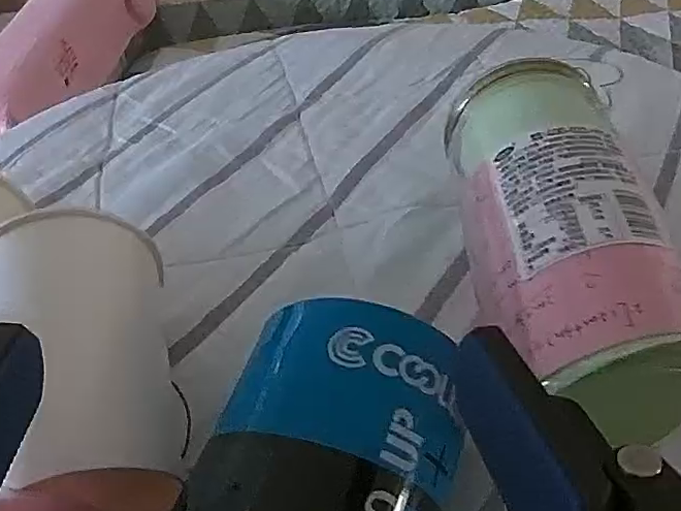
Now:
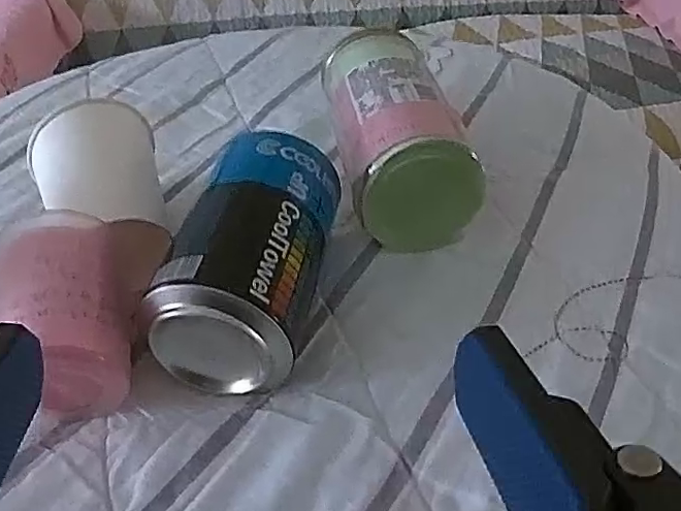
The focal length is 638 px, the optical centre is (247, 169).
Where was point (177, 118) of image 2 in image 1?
[225, 181]
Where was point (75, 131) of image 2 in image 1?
[25, 271]
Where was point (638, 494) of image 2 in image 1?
on the gripper
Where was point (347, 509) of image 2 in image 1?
out of view
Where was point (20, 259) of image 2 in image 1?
out of view
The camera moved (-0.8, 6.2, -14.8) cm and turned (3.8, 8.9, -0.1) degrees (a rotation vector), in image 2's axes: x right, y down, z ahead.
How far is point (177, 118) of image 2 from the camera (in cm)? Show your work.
In image 1: (225, 181)
Lens distortion: small
With the camera's turn undone = (225, 181) rotated by (-3.8, -8.9, 0.1) degrees = (124, 224)
Disparity in y = 224 - 118 = 106 px
Pixels from centre = 224 - 169 = 55 px
Depth = (focal length * move down - pixels from centre * move ahead) / disparity = (638 * 6.2 - 55 * (-14.8)) / 106 = (3955.6 - (-814)) / 106 = 4769.6 / 106 = 45.0 cm
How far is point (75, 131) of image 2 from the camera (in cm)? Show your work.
In image 1: (25, 271)
Lens distortion: too large to triangulate
Depth by eye ~ 31.9 cm
